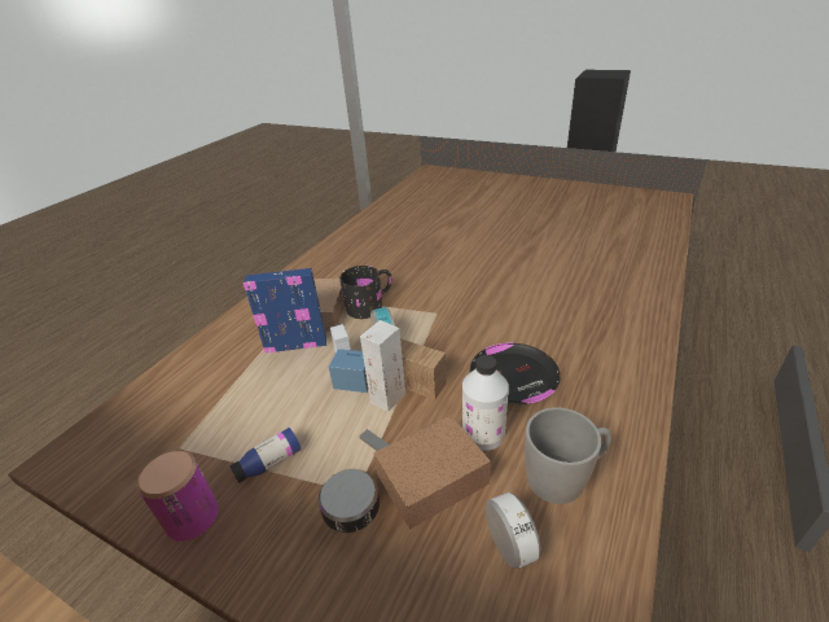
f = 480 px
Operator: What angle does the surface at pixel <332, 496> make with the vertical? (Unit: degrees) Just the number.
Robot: 90
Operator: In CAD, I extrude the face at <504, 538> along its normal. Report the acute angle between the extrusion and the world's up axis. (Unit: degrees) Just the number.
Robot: 89
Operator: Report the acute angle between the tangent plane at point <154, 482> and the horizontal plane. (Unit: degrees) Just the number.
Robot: 0
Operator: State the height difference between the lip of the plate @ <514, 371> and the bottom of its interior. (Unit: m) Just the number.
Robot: 0.012
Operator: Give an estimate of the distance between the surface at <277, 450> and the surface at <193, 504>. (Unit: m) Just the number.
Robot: 0.139
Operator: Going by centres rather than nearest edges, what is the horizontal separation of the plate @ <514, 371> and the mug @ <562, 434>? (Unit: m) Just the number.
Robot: 0.224
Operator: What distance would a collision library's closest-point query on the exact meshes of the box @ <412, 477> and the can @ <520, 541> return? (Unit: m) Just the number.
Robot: 0.047
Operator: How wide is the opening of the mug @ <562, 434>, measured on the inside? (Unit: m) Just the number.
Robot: 0.091
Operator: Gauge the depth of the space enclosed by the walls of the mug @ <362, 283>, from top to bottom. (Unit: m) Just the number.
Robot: 0.083
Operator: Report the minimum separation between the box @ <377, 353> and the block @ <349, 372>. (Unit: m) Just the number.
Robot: 0.022
